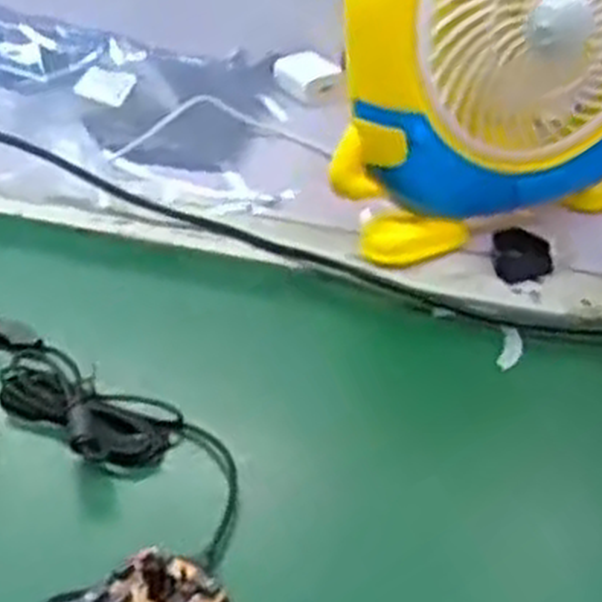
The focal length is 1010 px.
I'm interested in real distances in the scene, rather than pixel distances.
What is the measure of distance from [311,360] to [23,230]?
0.722 feet

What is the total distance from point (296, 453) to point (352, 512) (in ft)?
0.162

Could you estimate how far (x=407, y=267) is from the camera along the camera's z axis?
0.641 metres

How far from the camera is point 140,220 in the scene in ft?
2.254

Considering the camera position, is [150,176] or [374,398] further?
[150,176]

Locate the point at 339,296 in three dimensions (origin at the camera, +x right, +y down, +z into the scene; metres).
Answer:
(0.023, -0.003, 0.618)

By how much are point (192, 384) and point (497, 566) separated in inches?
8.41

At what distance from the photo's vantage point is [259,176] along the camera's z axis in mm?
780

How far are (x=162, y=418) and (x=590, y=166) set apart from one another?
337 millimetres

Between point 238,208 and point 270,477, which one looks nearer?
point 270,477

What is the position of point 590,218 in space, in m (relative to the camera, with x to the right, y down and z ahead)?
(0.205, -0.058, 0.705)

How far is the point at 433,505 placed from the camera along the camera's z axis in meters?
0.588

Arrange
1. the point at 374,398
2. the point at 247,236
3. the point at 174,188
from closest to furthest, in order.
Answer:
1. the point at 374,398
2. the point at 247,236
3. the point at 174,188

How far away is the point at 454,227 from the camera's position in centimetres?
64.5

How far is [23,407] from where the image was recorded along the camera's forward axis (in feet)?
1.732

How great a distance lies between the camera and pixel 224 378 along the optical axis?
0.635 metres

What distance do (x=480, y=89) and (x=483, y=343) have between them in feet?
0.516

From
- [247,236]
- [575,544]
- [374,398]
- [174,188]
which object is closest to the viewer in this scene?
[575,544]

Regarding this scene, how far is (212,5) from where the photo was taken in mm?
1022

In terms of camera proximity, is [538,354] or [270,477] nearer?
[538,354]

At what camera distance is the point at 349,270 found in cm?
62.9

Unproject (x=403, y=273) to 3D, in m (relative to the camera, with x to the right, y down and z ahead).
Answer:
(0.064, -0.017, 0.633)

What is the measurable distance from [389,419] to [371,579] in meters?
0.097
